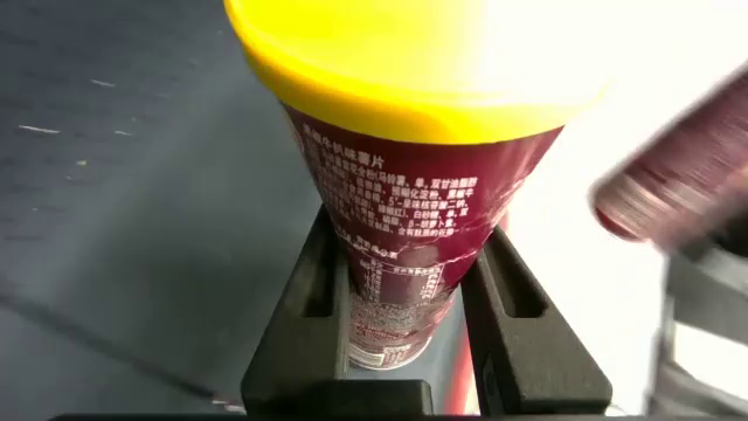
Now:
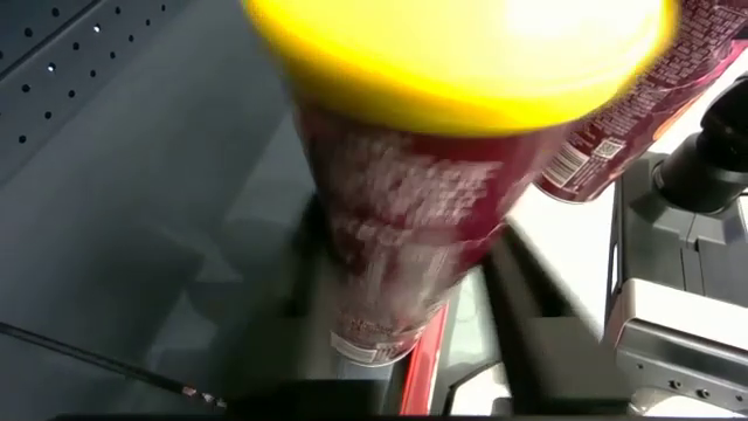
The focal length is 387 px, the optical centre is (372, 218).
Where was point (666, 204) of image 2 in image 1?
[720, 251]
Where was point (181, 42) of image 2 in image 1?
[246, 69]
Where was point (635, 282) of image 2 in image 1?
[681, 332]
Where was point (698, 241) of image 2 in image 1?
out of view
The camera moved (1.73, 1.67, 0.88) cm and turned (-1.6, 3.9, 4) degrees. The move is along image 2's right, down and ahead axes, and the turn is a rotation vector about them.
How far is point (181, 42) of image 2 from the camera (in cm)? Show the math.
In image 1: (246, 69)
Lens distortion: small
Corrected for the turn = (246, 69) rotated by (1.6, -3.9, -4) degrees = (204, 63)
Parallax in x = 204 - 181 = 23 px
Pixels from centre = 204 - 372 = -168 px
Depth = (focal length * move right - pixels from centre * move ahead) / parallax = (387 * 1.73 - (-168) * 0.88) / 23 = (669.51 - (-147.84)) / 23 = 817.35 / 23 = 35.5 cm
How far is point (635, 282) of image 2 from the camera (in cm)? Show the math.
In image 1: (681, 332)
Lens distortion: small
Corrected for the turn = (681, 332) rotated by (1.6, -3.9, -4) degrees = (644, 295)
Parallax in y = 295 - 282 = 13 px
Pixels from centre = 295 - 218 = 77 px
Depth = (focal length * move down - pixels from centre * move ahead) / parallax = (387 * 1.67 - 77 * 0.88) / 13 = (646.29 - 67.76) / 13 = 578.53 / 13 = 44.5 cm
